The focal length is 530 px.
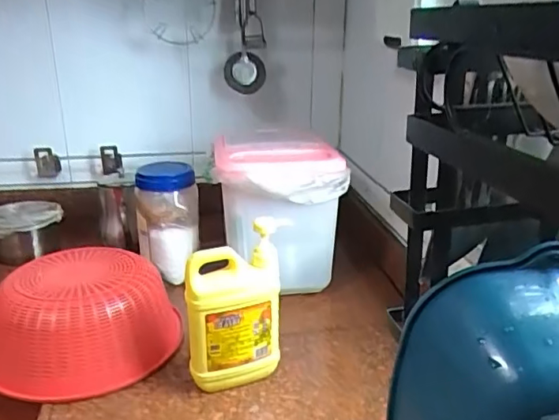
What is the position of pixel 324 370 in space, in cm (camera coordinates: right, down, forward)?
(6.5, 23.4, 77.9)

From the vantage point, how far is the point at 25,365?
2.323 ft

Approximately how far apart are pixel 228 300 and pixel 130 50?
2.309ft

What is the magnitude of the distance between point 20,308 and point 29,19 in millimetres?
586

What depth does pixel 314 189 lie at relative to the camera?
0.857 metres

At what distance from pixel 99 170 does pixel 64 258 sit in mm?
431

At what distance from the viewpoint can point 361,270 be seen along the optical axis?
1.133 meters

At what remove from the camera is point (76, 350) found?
713mm

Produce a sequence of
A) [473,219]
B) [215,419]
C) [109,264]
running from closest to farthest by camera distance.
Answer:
[473,219] < [215,419] < [109,264]

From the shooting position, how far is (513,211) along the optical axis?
337 mm

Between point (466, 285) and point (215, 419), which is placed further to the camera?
point (215, 419)

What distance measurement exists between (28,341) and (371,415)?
0.463 meters

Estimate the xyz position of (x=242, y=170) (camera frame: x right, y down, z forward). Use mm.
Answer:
(-58, -63, 840)

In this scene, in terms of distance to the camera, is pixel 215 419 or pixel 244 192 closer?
pixel 215 419

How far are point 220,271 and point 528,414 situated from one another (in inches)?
17.91

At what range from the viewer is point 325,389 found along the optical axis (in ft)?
2.432

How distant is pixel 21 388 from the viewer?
70.8 centimetres

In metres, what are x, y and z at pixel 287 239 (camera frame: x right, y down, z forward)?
(0.014, 0.051, 0.915)

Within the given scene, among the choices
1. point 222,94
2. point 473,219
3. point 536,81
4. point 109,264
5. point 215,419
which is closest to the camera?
point 536,81

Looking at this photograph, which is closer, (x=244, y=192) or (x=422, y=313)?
(x=422, y=313)

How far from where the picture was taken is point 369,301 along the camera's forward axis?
0.951 meters

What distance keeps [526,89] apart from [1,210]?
107.3cm

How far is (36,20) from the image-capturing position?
1018 mm
